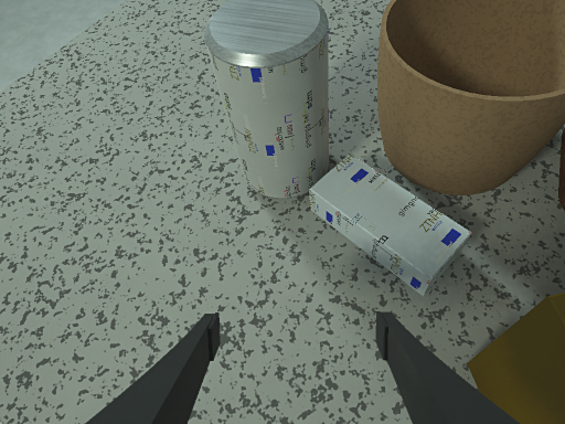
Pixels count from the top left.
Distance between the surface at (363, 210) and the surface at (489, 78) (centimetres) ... 15.8
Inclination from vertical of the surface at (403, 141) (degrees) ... 7
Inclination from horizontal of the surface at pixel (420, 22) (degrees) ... 86
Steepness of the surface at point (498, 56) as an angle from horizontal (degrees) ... 82
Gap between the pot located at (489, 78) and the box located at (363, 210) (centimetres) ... 1.9
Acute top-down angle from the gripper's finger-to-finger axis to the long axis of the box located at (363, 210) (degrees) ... 45
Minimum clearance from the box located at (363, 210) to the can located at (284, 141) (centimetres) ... 0.9
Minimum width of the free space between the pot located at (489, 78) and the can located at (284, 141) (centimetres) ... 3.3
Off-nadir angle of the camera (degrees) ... 33
